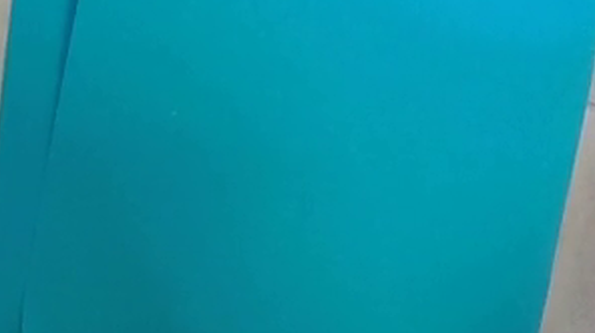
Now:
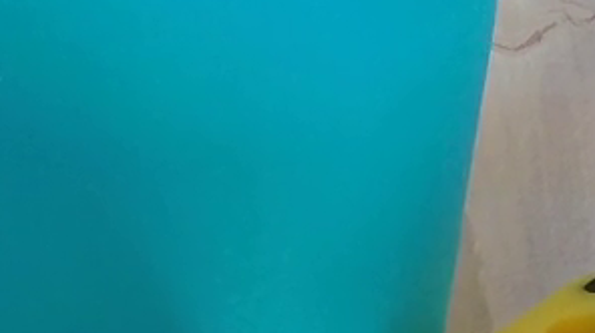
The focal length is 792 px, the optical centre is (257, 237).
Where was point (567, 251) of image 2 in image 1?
out of view
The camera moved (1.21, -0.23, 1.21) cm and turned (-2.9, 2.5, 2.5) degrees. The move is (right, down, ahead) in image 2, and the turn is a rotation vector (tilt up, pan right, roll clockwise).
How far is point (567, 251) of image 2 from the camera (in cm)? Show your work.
In image 1: out of view, so can't triangulate
Estimated depth ≈ 15.5 cm
